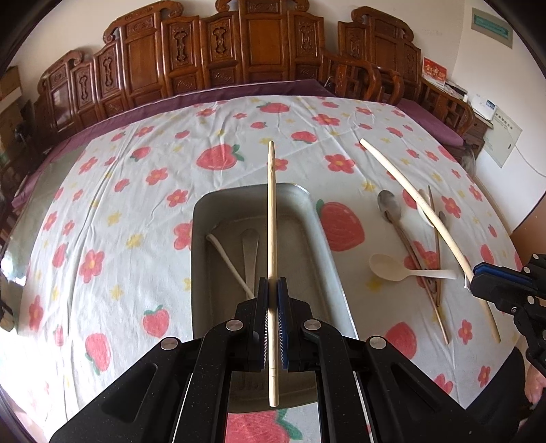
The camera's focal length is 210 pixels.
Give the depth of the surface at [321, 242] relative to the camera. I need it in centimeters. Roughly 19.4 centimeters.
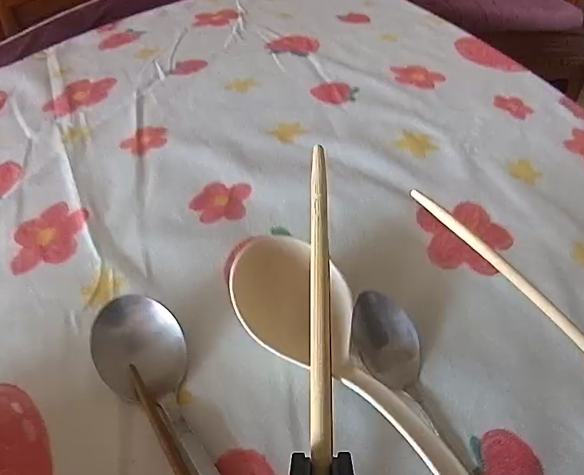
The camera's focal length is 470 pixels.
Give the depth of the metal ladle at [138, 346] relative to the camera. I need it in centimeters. Roughly 19.7 centimeters.
